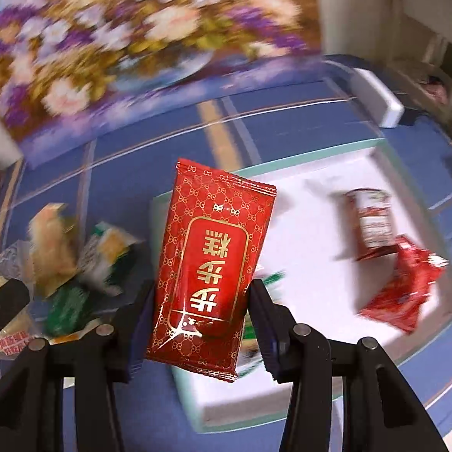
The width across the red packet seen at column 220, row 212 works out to 46 millimetres.
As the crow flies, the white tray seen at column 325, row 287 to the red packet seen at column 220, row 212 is 147 millimetres.
